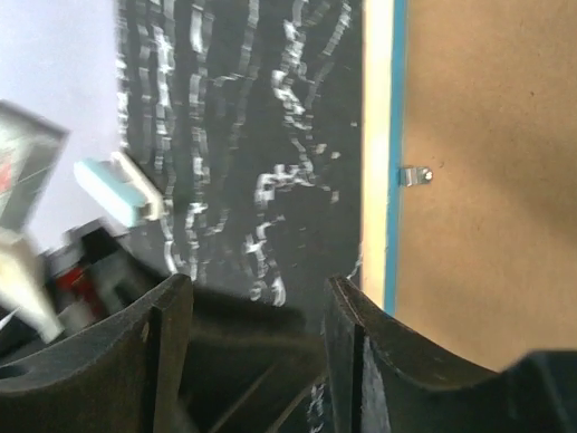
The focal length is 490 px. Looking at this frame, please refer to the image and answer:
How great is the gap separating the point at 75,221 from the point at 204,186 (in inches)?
9.52

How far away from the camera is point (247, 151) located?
336 mm

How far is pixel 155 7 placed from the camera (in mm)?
391

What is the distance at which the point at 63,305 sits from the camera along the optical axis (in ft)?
0.528

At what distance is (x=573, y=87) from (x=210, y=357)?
0.160m

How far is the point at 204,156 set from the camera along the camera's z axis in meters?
0.383

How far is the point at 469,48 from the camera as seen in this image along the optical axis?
185 millimetres

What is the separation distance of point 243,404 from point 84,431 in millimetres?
140

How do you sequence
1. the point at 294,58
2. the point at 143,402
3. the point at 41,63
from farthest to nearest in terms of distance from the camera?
the point at 41,63 → the point at 294,58 → the point at 143,402

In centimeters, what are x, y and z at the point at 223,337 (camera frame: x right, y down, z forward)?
(-2.5, 4.8, 18.8)

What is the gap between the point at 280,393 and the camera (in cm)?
20.8

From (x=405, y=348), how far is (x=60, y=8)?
0.465 meters

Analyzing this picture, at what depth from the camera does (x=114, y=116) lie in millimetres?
513

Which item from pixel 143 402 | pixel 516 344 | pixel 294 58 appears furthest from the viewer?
pixel 294 58

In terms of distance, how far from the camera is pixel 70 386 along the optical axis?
64mm

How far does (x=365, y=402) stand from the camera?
0.082 m

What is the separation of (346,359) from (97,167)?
44.7 cm

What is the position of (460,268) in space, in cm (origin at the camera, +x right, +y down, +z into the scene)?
(7.4, 2.3, 21.0)

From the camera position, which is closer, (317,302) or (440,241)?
(440,241)

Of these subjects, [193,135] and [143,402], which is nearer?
[143,402]

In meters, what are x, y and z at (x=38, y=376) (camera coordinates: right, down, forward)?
(-0.037, 0.024, 0.070)

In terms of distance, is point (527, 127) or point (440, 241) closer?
point (527, 127)

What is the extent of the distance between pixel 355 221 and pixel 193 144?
0.593 feet
